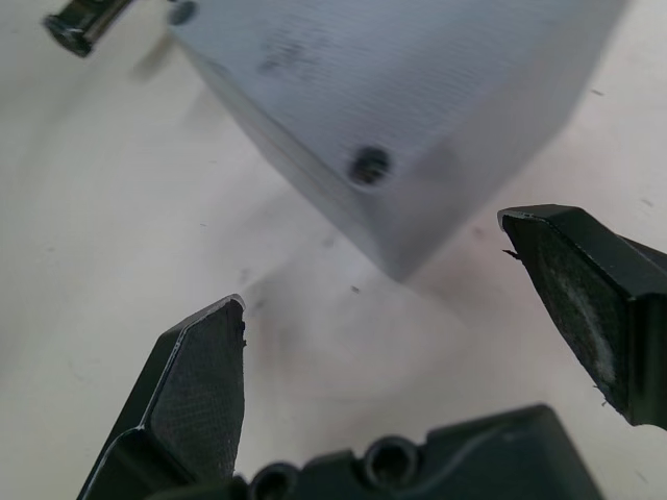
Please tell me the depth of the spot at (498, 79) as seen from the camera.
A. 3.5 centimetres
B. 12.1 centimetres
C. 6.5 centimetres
C
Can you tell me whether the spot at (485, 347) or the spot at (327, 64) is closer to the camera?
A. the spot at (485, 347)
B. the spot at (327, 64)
B
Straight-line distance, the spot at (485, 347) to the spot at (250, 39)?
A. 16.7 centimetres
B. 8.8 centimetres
B
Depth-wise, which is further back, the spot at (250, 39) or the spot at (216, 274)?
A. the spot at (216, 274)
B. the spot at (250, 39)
A
